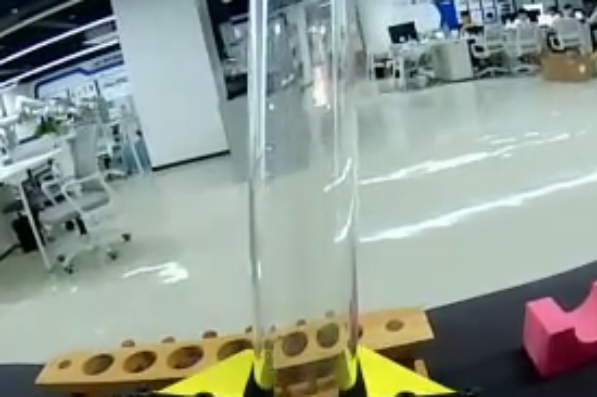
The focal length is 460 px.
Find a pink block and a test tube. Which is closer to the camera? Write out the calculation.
Pink block: at (561, 341), depth ≈ 25.4 cm
Test tube: at (307, 61), depth ≈ 9.3 cm
Depths: 9.3 < 25.4
Answer: test tube
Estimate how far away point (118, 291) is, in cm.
236.3
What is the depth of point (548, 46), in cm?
556.0
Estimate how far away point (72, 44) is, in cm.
527.4
